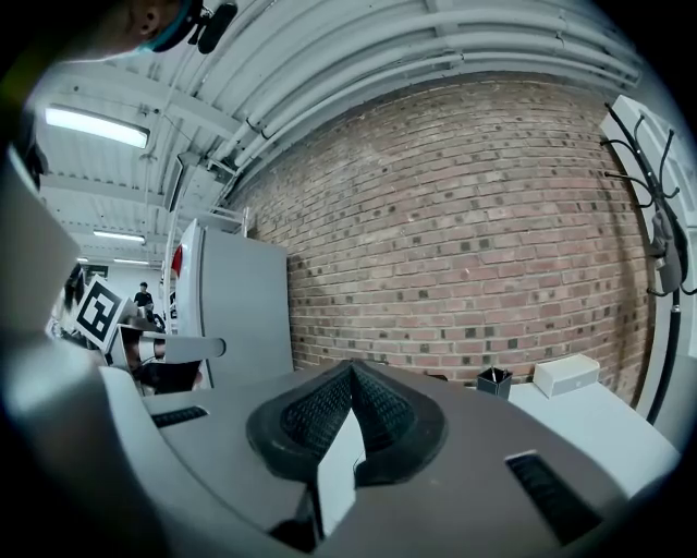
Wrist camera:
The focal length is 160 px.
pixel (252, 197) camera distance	142.6 cm
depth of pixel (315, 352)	93.7 cm
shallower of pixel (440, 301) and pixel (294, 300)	Pixel (440, 301)
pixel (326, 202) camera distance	94.6 cm
